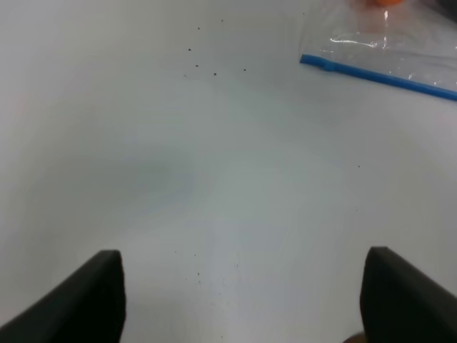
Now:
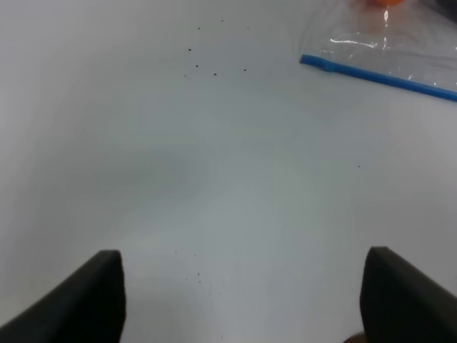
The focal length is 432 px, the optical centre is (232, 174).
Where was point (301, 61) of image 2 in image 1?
[301, 61]
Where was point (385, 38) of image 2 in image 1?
[385, 38]
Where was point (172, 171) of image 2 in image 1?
[172, 171]
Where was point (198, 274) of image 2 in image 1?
[197, 274]
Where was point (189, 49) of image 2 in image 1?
[189, 49]
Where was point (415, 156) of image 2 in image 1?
[415, 156]
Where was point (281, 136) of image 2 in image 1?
[281, 136]
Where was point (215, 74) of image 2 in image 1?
[215, 74]
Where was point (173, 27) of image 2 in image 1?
[173, 27]
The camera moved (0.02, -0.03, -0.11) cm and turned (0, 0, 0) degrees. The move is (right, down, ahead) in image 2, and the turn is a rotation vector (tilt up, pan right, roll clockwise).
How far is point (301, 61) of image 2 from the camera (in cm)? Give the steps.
In image 1: (301, 61)
Lens distortion: small
Without the rotation = (301, 61) rotated by (0, 0, 0) degrees = (301, 61)
Shift in x = 301 − 301 = 0 px, too small to triangulate
Estimated depth ≈ 50.2 cm
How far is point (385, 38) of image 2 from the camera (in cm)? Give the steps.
In image 1: (385, 38)
Lens distortion: small
Without the rotation = (385, 38) rotated by (0, 0, 0) degrees = (385, 38)
Shift in x = 385 − 385 = 0 px, too small to triangulate
Estimated depth ≈ 53.2 cm
